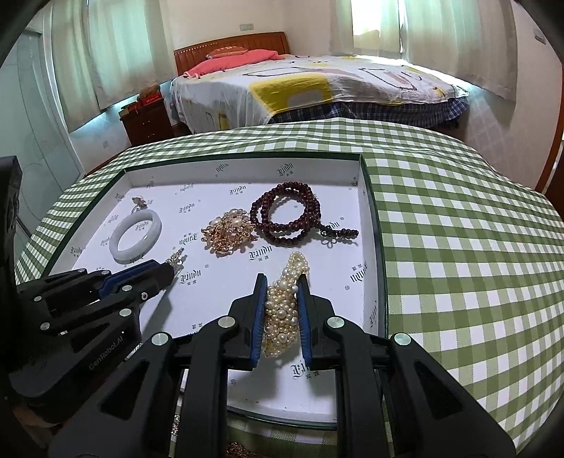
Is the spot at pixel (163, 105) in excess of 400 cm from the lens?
No

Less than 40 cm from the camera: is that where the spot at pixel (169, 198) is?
Yes

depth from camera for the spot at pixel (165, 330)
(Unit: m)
I'd estimate 0.128 m.

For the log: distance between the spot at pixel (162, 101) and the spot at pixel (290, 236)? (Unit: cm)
I'd say 213.1 cm.

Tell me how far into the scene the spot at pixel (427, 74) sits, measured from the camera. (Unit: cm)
Around 86.7 cm.

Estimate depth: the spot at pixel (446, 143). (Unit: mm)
The spot at pixel (446, 143) sits about 318 mm away.

